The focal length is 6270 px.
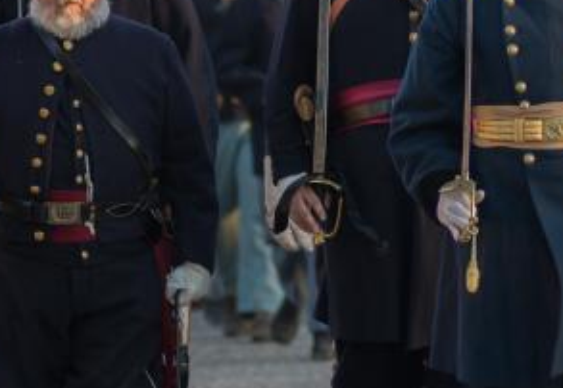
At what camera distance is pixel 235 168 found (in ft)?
90.6

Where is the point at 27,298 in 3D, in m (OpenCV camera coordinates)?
(-0.61, 0.25, 15.11)

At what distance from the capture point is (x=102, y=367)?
49.5 ft

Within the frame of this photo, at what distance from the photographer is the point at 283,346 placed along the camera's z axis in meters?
26.5

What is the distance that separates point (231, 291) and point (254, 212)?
1206 mm

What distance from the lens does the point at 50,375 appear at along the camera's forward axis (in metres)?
15.2

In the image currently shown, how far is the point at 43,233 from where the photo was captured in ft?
49.7

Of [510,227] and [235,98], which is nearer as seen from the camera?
[510,227]

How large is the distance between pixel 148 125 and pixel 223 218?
1244 centimetres

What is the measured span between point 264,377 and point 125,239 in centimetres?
927

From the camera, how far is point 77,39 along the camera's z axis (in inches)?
603

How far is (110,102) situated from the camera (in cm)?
1524

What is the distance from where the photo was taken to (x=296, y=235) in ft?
53.7

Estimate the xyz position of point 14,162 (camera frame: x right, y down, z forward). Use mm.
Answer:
(-648, -77, 15249)

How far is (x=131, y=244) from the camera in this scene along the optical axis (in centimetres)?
1525

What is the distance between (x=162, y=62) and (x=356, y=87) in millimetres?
1044

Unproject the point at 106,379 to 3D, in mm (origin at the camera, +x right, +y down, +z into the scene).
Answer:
(-419, 445, 15064)

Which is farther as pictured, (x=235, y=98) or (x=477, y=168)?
(x=235, y=98)

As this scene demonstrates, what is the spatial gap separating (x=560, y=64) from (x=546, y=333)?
2.05 ft

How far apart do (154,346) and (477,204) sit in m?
1.21

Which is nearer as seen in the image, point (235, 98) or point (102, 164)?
point (102, 164)
